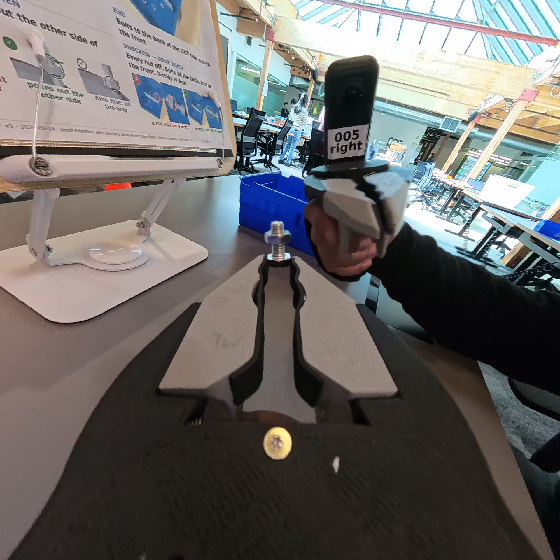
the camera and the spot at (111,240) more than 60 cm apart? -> no
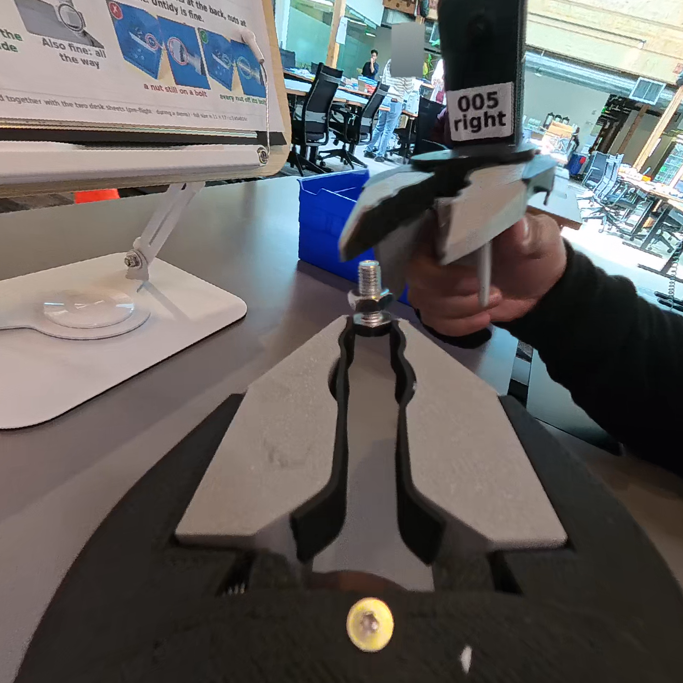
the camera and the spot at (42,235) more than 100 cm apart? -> no
